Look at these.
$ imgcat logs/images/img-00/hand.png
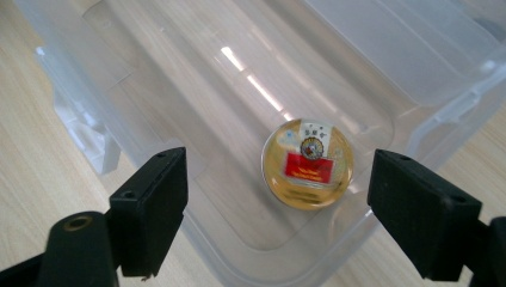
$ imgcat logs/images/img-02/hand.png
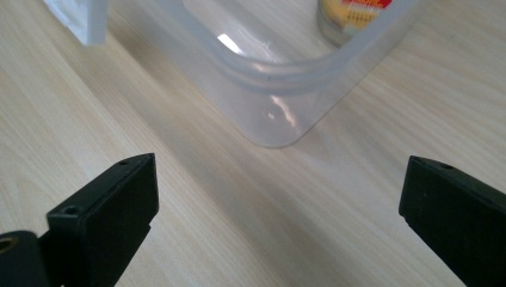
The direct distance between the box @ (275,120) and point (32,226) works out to 18 cm.
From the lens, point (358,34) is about 22 cm away.
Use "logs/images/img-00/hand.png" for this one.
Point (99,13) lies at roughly 27 cm from the camera.
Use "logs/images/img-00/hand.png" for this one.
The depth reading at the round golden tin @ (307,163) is 19 cm.
